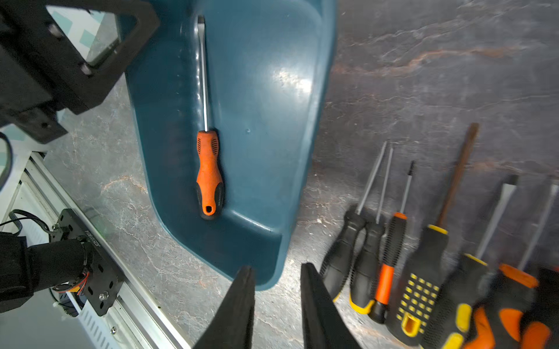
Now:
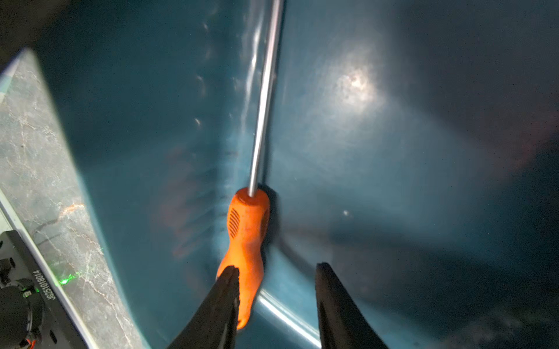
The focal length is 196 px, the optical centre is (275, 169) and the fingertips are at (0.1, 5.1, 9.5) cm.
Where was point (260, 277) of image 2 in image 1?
[218, 180]
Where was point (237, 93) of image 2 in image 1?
[194, 83]
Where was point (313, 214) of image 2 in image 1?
[234, 137]
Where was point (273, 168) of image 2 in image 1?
[215, 118]
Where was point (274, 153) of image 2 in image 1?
[215, 109]
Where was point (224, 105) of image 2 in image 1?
[187, 90]
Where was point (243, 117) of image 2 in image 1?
[198, 94]
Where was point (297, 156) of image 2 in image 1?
[225, 107]
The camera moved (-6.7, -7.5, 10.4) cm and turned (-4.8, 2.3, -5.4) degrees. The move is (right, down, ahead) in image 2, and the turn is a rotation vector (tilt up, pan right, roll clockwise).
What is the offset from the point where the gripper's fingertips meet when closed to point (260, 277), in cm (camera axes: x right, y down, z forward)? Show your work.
In image 1: (218, 180)
Lens distortion: small
With the camera's turn undone = (218, 180) rotated by (4.8, -2.3, 5.4) degrees = (209, 158)
Parallax in y = 158 - 277 = -119 px
Pixels from centre = 158 - 169 = -11 px
Depth = (focal length * move down - pixels from centre * move ahead) / parallax = (196 * (-7.5) - (-11) * 10.4) / (-119) = (-1470 - (-114.4)) / (-119) = -1355.6 / (-119) = 11.4 cm
Right of the camera ~ -0.9 cm
Down from the camera ~ 5.9 cm
From the fingertips = (right, down, depth) - fingertips = (-0.9, 5.9, 11.4) - (0.1, 5.1, 9.5) = (-1.0, 0.8, 1.9) cm
Between the fingers? maybe
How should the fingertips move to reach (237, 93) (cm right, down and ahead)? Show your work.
In image 1: (194, 83)
Lens distortion: small
With the camera's turn undone = (194, 83) rotated by (4.8, -2.3, 5.4) degrees = (191, 53)
Parallax in x = 191 - 237 = -46 px
Pixels from centre = 191 - 275 = -84 px
Depth = (focal length * move right - pixels from centre * move ahead) / parallax = (196 * (-6.7) - (-84) * 10.4) / (-46) = (-1313.2 - (-873.6)) / (-46) = -439.6 / (-46) = 9.6 cm
Right of the camera ~ -1.8 cm
Down from the camera ~ -3.4 cm
From the fingertips = (right, down, depth) - fingertips = (-1.8, -3.4, 9.6) - (0.1, 5.1, 9.5) = (-1.9, -8.5, 0.1) cm
Between the fingers? no
